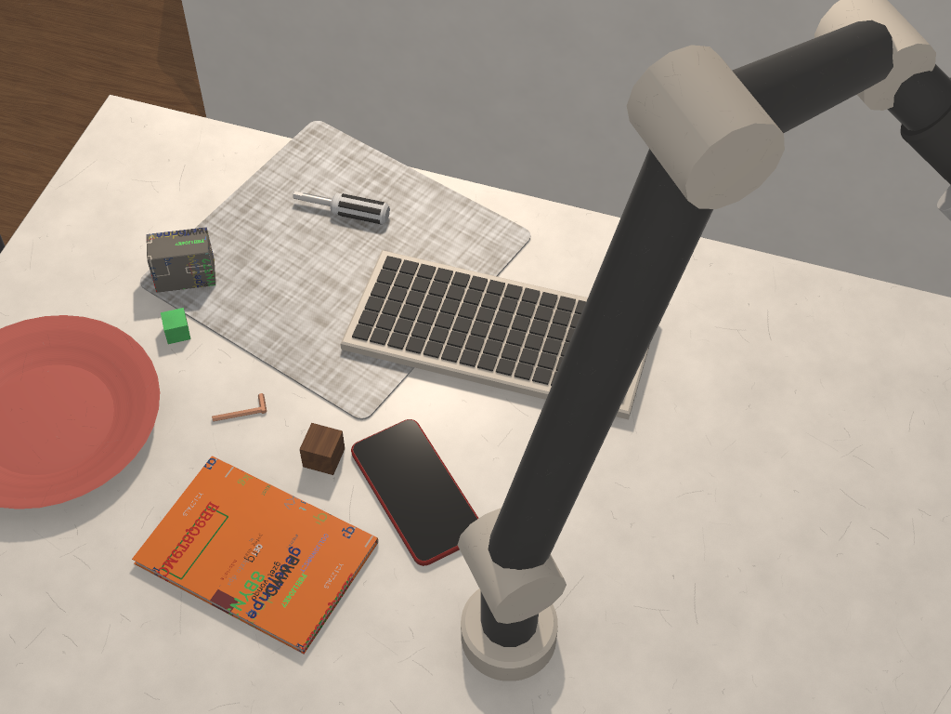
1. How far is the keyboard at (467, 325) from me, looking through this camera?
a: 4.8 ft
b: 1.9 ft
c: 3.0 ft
a
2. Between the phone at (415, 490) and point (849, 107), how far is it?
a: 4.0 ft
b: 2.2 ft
b
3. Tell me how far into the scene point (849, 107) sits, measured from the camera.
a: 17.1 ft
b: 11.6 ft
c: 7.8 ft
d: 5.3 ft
d
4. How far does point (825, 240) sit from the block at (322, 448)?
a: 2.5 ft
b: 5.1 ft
a
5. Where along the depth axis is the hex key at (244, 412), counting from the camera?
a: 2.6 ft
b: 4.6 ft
b
